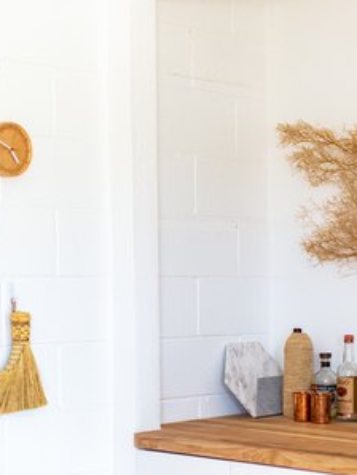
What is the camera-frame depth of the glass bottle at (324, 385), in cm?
391.6
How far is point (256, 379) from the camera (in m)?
3.984
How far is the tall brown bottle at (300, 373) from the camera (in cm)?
394.7
